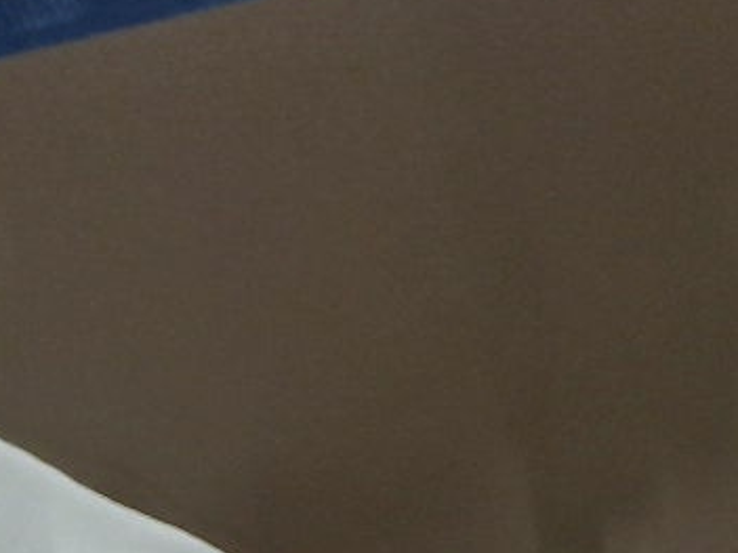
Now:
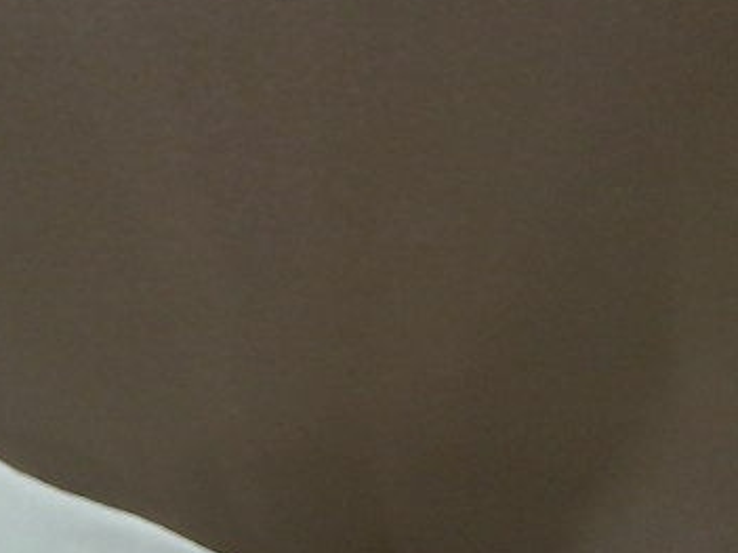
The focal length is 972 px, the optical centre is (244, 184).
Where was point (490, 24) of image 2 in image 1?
[531, 104]
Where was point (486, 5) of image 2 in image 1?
[529, 87]
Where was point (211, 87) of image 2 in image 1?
[274, 145]
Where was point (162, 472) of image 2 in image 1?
[206, 493]
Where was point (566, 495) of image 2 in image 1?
[577, 539]
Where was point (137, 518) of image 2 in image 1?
[180, 534]
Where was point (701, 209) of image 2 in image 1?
[715, 284]
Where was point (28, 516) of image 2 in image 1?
[81, 526]
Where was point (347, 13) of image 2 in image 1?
[402, 86]
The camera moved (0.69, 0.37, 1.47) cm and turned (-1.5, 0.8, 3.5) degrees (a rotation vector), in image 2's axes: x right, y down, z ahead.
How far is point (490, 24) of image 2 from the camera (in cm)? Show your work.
Match in image 1: (531, 104)
Lens distortion: small
Without the rotation = (531, 104) rotated by (1.5, -0.8, -3.5) degrees = (511, 62)
Parallax in y = 62 − 24 = 38 px
Pixels from centre = 62 − 184 = -122 px
Depth = (focal length × move down − pixels from centre × move ahead) / parallax = (972 × 0.37 − (-122) × 1.47) / 38 = (359.64 − (-179.34)) / 38 = 538.98 / 38 = 14.2 cm
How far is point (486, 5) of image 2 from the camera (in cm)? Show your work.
Match in image 1: (529, 87)
Lens distortion: small
Without the rotation = (529, 87) rotated by (1.5, -0.8, -3.5) degrees = (508, 45)
Parallax in y = 45 − 5 = 40 px
Pixels from centre = 45 − 184 = -139 px
Depth = (focal length × move down − pixels from centre × move ahead) / parallax = (972 × 0.37 − (-139) × 1.47) / 40 = (359.64 − (-204.33)) / 40 = 563.97 / 40 = 14.1 cm
